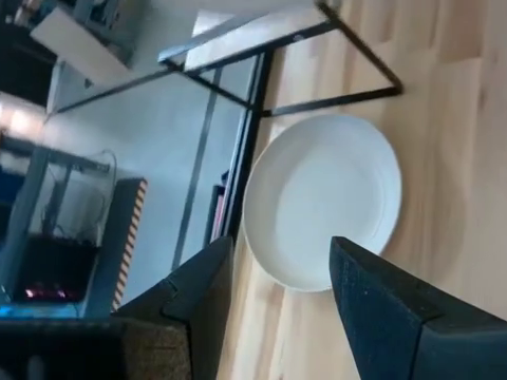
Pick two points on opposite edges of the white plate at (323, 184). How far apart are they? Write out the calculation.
Actual size ≈ 19.8 cm
Opposite edges: (250, 248), (392, 151)
Size in pixels = sqrt((392 - 250)^2 + (248 - 151)^2) = 172 px
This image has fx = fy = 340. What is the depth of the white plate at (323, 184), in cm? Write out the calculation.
Depth = focal length * actual size / size in pixels = 340 * 19.8 / 172 = 39.1 cm
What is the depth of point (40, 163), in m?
2.818
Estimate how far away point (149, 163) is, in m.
2.622
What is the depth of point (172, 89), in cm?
266.8
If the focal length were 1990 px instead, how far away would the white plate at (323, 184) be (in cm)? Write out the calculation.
Depth = focal length * actual size / size in pixels = 1990 * 19.8 / 172 = 229.1 cm
